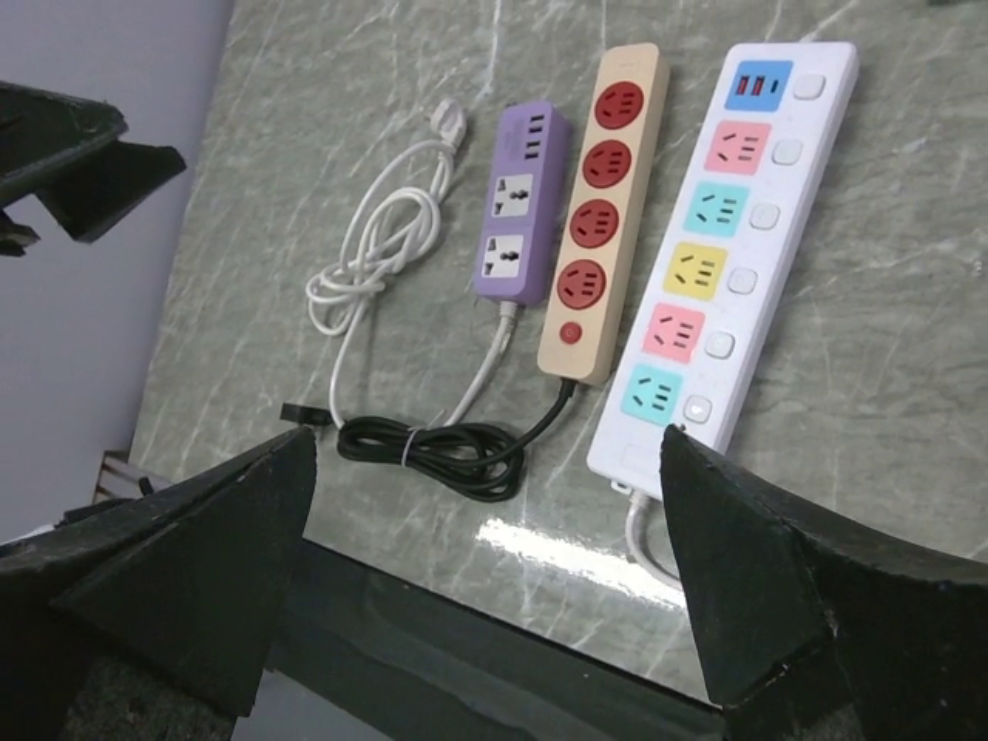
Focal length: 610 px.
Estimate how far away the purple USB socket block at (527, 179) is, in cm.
49.1
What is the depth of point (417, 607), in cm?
49.2
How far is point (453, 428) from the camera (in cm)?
48.0
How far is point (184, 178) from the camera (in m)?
0.839
